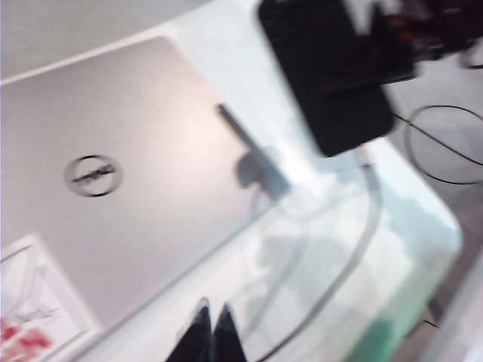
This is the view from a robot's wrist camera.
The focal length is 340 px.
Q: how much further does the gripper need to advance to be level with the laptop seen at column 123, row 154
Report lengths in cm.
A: 22.3
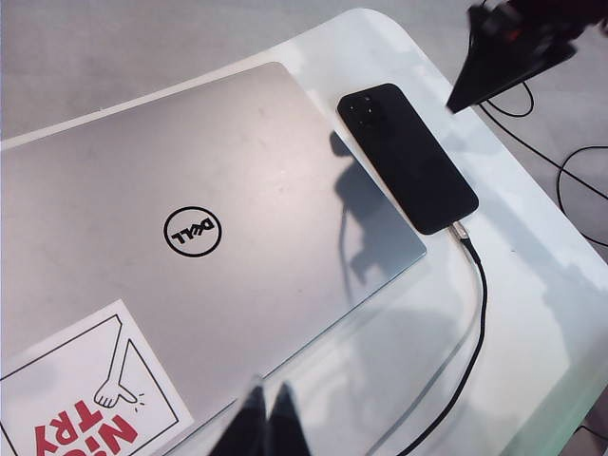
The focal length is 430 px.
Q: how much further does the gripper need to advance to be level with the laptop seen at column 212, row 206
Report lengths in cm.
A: 22.8
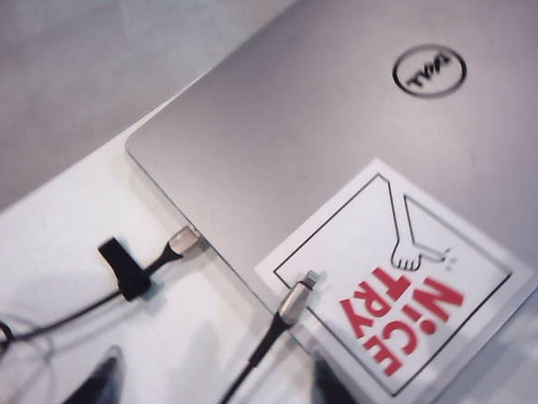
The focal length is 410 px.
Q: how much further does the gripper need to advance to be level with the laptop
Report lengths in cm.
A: 16.2
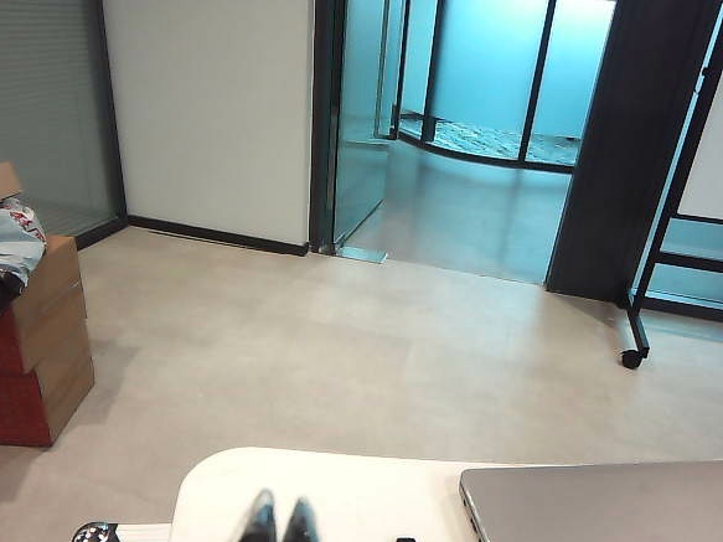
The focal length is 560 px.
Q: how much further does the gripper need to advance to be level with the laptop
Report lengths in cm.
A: 19.1
